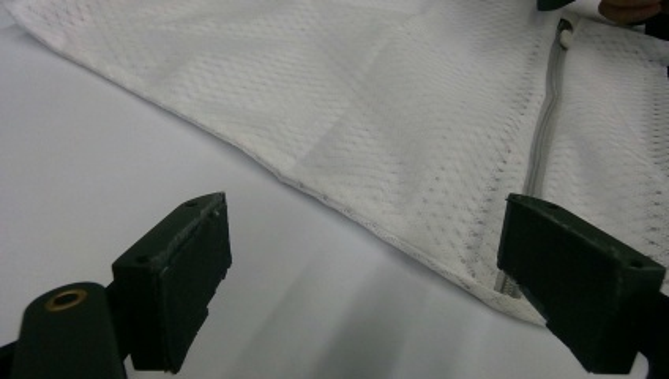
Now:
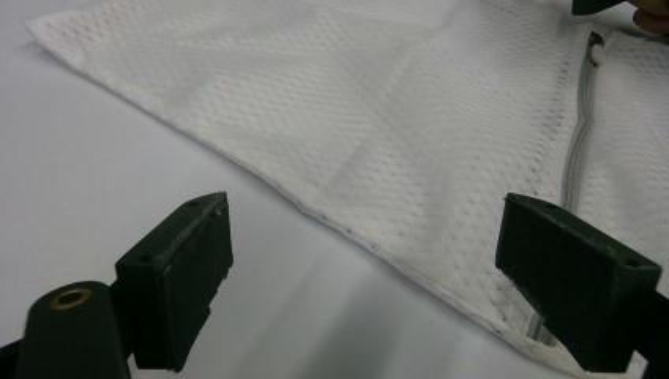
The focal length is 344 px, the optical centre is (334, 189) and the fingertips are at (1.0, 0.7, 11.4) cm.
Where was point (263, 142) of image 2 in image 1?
[243, 118]
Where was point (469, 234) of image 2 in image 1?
[440, 198]
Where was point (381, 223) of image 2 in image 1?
[355, 189]
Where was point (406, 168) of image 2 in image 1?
[381, 140]
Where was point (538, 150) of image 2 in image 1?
[508, 123]
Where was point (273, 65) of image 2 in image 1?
[254, 48]
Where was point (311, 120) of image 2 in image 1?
[291, 98]
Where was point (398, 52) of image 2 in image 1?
[374, 35]
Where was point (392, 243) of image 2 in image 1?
[366, 208]
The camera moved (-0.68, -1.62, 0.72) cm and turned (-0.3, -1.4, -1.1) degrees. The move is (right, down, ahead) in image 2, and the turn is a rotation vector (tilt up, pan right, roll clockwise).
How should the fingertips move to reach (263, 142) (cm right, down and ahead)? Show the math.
Match in image 1: (243, 118)
Lens distortion: small
Without the rotation = (243, 118) rotated by (0.3, 1.4, 1.1) degrees = (253, 115)
Parallax in y = 115 − 142 = -27 px
Pixels from centre = 115 − 189 = -74 px
Depth = (focal length × move down − pixels from centre × move ahead) / parallax = (344 × (-1.62) − (-74) × 0.72) / (-27) = (-557.28 − (-53.28)) / (-27) = -504 / (-27) = 18.7 cm
Right of the camera = (x − centre x) × depth / focal length = (263 − 334) × 18.7 / 344 = -3.9 cm
Down from the camera = (y − centre y) × depth / focal length = (142 − 189) × 18.7 / 344 = -2.6 cm
From the fingertips = (right, down, depth) − fingertips = (-3.9, -2.6, 18.7) − (1.0, 0.7, 11.4) = (-4.9, -3.3, 7.3) cm
Between the fingers? no
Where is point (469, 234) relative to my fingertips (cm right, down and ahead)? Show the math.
Match in image 1: (440, 198)
Lens distortion: small
Without the rotation = (440, 198) rotated by (0.3, 1.4, 1.1) degrees = (449, 198)
Parallax in y = 198 − 234 = -36 px
Pixels from centre = 198 − 189 = 9 px
Depth = (focal length × move down − pixels from centre × move ahead) / parallax = (344 × (-1.62) − 9 × 0.72) / (-36) = (-557.28 − 6.48) / (-36) = -563.76 / (-36) = 15.7 cm
Right of the camera = (x − centre x) × depth / focal length = (469 − 334) × 15.7 / 344 = 6.2 cm
Down from the camera = (y − centre y) × depth / focal length = (234 − 189) × 15.7 / 344 = 2.1 cm
From the fingertips = (right, down, depth) − fingertips = (6.2, 2.1, 15.7) − (1.0, 0.7, 11.4) = (5.2, 1.4, 4.3) cm
Between the fingers? no
